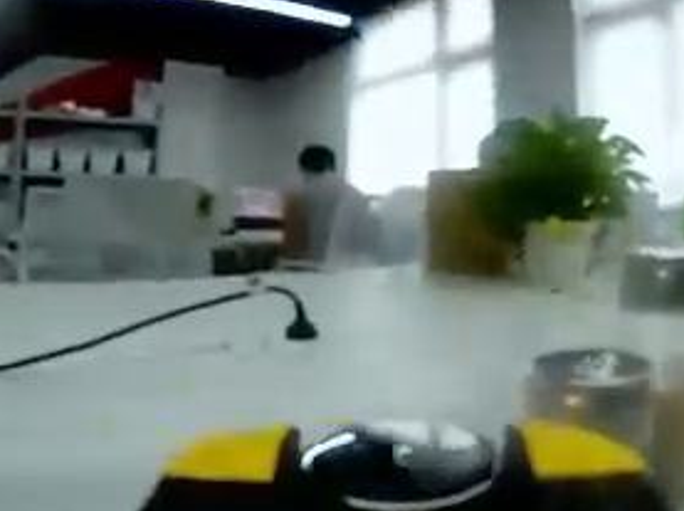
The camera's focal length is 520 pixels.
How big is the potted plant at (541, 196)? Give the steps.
Physical size: about 32.3 cm
Edge pixels: (510, 242), (594, 120)
Size in pixels = sqrt((594 - 510)^2 + (242 - 120)^2) = 148 px
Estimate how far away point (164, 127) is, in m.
4.76
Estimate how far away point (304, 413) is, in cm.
32.8
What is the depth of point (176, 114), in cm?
485.4
